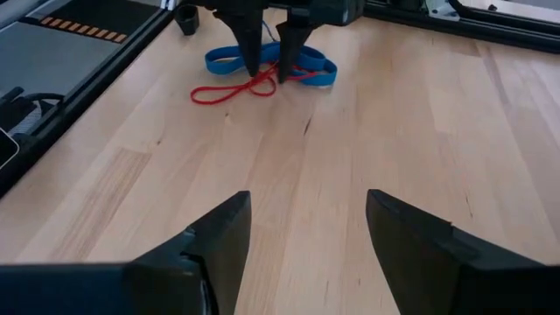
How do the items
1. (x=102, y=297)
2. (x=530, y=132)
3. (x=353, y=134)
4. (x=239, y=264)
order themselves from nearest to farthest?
1. (x=102, y=297)
2. (x=239, y=264)
3. (x=353, y=134)
4. (x=530, y=132)

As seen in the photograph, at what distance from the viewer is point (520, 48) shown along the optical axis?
0.465 m

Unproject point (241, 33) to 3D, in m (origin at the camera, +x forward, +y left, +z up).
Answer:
(0.302, 0.041, 0.130)

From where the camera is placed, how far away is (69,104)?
29.4cm

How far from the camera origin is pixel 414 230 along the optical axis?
2.86 inches

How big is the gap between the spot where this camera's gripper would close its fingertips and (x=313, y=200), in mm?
146

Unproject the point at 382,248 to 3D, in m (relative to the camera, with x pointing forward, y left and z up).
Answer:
(0.091, -0.033, -0.030)

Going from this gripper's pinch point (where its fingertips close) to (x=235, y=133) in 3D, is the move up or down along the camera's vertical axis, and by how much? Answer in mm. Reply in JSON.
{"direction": "up", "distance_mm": 42}

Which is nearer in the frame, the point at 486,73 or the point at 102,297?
the point at 102,297

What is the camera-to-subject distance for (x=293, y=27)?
269 mm

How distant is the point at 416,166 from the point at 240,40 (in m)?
0.229

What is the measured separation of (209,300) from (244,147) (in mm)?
226

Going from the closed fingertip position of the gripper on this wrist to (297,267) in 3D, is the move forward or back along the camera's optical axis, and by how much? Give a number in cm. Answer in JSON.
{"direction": "forward", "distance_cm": 10.6}

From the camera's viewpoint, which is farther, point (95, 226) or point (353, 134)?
point (353, 134)

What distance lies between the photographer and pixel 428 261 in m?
0.068

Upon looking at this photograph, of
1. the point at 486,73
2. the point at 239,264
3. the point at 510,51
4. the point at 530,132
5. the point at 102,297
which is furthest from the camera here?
the point at 510,51

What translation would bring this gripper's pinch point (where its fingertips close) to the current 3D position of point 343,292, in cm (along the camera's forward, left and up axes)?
(9.8, -3.6, -8.2)

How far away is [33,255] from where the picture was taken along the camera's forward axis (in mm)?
204

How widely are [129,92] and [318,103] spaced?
216 mm

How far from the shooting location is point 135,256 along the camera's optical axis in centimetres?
20.9

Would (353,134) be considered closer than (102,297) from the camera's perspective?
No

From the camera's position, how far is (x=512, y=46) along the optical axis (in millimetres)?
464

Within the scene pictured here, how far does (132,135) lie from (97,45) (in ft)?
6.037

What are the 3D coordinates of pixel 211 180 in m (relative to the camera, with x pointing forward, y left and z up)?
(0.256, 0.061, -0.022)

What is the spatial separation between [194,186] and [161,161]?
4.4 cm

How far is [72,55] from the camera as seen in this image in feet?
5.337

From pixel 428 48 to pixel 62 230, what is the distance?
50.7cm
